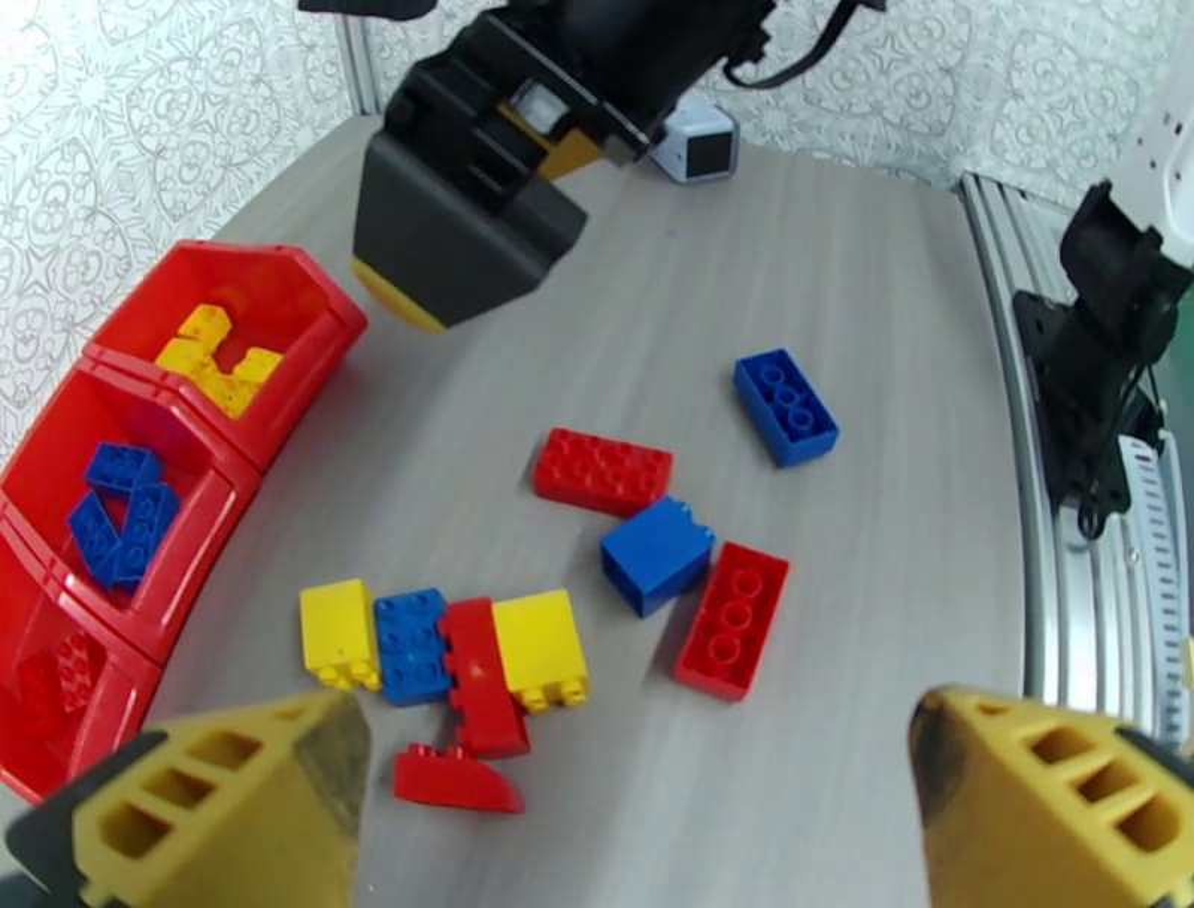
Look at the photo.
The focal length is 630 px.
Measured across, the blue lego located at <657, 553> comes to 1.7in.
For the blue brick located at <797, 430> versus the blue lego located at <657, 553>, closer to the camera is the blue lego.
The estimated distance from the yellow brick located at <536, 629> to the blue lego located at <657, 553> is 2.4in.
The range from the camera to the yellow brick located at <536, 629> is 9.5in.
